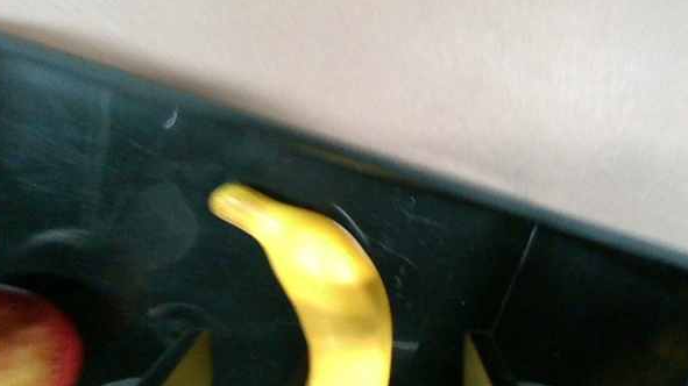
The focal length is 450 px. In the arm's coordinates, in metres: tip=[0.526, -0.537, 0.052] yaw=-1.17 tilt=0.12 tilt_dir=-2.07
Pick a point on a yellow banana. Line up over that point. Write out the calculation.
Yellow banana: at (330, 280)
Spot straight below the gripper: (336, 334)
Gap right in the picture ~ -0.003 m
Gap up in the picture ~ 0.022 m
Picture right, in the arm's axes = (cos(yaw), sin(yaw)) = (cos(-1.17), sin(-1.17)) = (0.390, -0.921)
Picture up, in the arm's axes = (-sin(yaw), cos(yaw)) = (0.921, 0.390)
Move = gap right * picture right + gap up * picture up = -0.003 * (0.390, -0.921) + 0.022 * (0.921, 0.390) = (0.019, 0.011) m
Goal = tip + move = (0.526, -0.537) + (0.019, 0.011) = (0.545, -0.526) m
Length of the move = sqrt(0.019**2 + 0.011**2) = 0.022 m
Lined up to begin with (within 0.02 m)? 0.022 >= 0.02, so no
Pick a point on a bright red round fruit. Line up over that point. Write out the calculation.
Bright red round fruit: at (34, 340)
Spot straight below the gripper: (336, 334)
Gap right in the picture ~ -0.118 m
Gap up in the picture ~ 0.004 m
Picture right, in the arm's axes = (cos(yaw), sin(yaw)) = (cos(-1.17), sin(-1.17)) = (0.390, -0.921)
Picture up, in the arm's axes = (-sin(yaw), cos(yaw)) = (0.921, 0.390)
Move = gap right * picture right + gap up * picture up = -0.118 * (0.390, -0.921) + 0.004 * (0.921, 0.390) = (-0.042, 0.110) m
Goal = tip + move = (0.526, -0.537) + (-0.042, 0.110) = (0.484, -0.427) m
Length of the move = sqrt((-0.042)**2 + 0.110**2) = 0.118 m
Lined up to begin with (within 0.02 m)? 0.118 >= 0.02, so no
